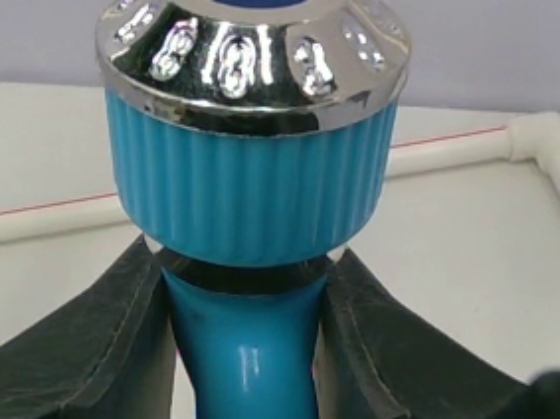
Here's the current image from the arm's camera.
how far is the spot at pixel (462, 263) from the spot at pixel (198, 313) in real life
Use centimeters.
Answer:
45.8 cm
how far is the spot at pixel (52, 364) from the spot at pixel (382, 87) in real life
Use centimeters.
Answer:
4.8 cm
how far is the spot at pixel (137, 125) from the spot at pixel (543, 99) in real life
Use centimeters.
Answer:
60.4 cm
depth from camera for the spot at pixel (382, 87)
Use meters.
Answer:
Roughly 0.088 m.
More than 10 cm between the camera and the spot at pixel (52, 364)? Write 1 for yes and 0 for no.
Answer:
0
